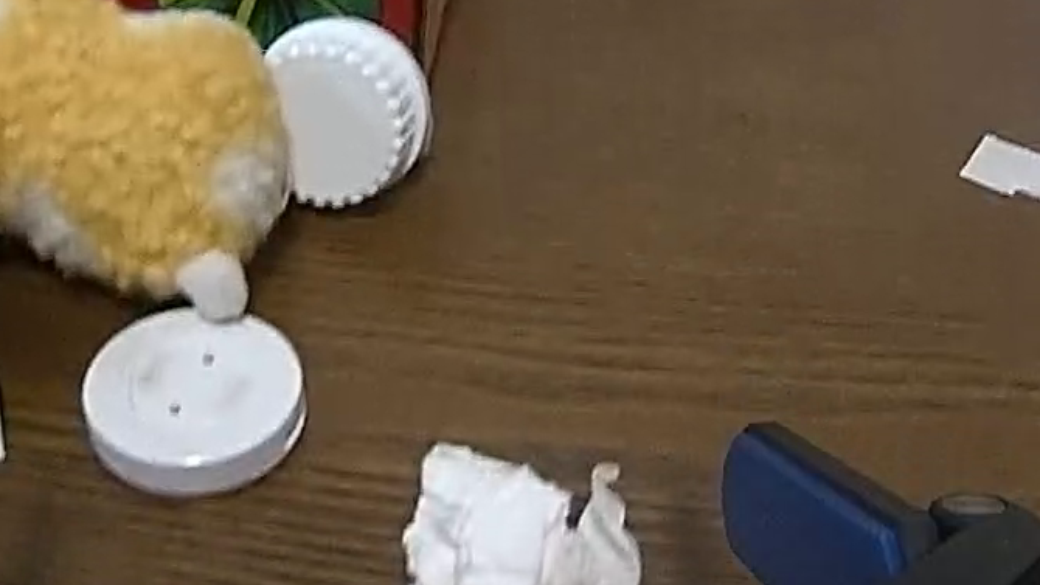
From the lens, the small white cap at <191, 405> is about 20.4 centimetres away.
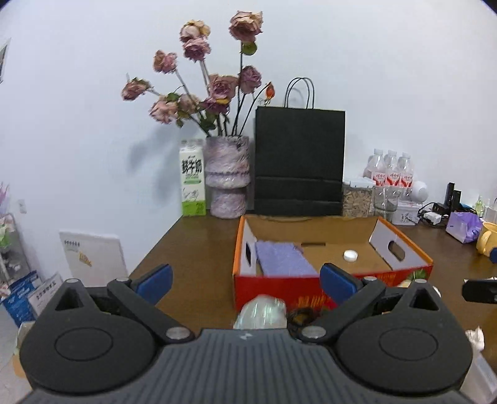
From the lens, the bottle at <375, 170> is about 67.9 centimetres away.
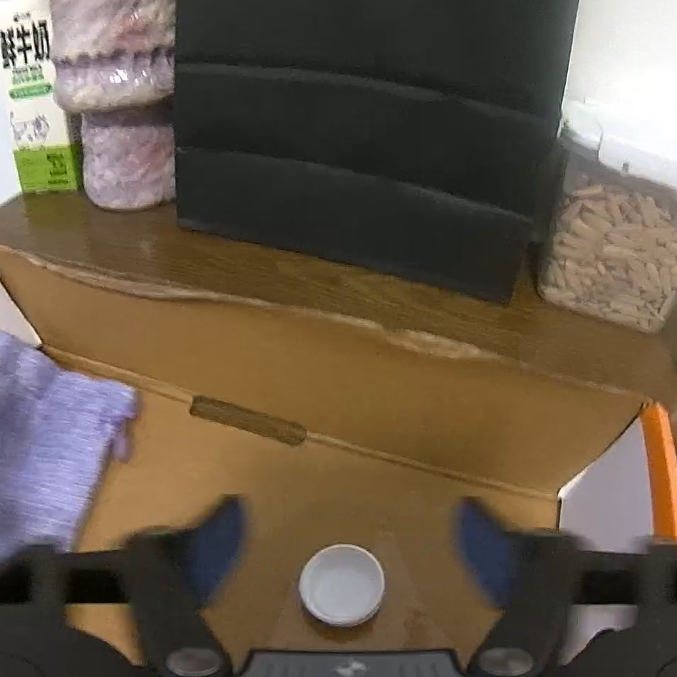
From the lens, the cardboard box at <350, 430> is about 23.2 centimetres away.
